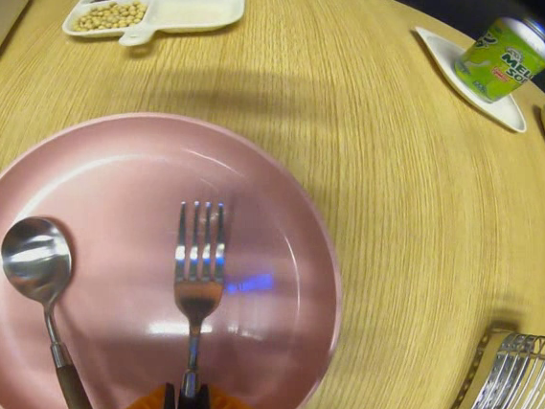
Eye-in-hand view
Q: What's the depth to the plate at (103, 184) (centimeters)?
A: That's 16 cm.
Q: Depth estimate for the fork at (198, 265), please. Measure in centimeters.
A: Somewhere near 15 cm.
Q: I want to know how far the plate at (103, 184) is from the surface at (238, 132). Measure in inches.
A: 4 in
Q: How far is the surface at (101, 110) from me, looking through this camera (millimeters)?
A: Roughly 184 mm from the viewpoint.
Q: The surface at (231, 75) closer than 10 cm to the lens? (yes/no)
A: no
